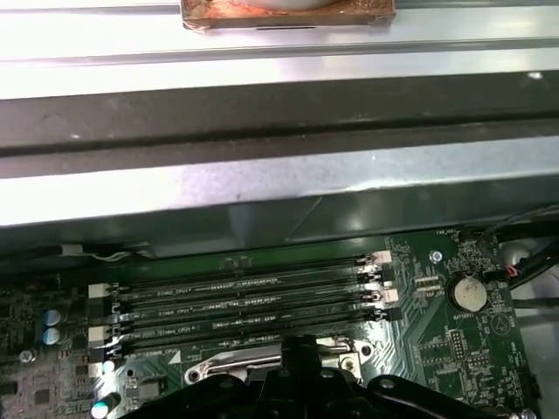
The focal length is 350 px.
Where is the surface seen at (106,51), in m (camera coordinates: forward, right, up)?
(0.237, -0.118, 0.113)

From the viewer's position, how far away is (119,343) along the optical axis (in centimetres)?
17.5

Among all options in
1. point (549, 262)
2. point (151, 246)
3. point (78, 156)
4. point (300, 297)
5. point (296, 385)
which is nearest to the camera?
point (78, 156)

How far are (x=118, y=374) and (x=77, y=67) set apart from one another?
197mm

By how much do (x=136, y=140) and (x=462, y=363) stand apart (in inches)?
8.59

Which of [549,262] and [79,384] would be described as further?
[549,262]

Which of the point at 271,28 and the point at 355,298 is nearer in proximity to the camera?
the point at 355,298

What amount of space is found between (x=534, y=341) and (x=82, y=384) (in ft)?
0.887

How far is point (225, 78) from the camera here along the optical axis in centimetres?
24.3

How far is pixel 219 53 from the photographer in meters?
0.247

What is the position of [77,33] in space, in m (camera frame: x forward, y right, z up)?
(0.237, -0.139, 0.125)

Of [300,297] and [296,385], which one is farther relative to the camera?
[300,297]

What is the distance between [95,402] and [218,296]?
0.081 m

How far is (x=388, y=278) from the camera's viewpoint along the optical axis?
18.8cm

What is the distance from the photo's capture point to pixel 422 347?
0.198 metres

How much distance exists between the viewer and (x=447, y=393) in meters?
0.194

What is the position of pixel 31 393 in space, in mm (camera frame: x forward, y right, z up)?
(174, -126, -91)

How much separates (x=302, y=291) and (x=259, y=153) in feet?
0.504

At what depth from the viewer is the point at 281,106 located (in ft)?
0.175

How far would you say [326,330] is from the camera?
0.634 ft

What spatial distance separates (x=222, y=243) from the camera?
0.563 ft

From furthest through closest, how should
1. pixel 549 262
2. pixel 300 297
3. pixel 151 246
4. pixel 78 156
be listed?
pixel 549 262 > pixel 300 297 > pixel 151 246 > pixel 78 156

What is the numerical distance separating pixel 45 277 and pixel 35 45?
159mm
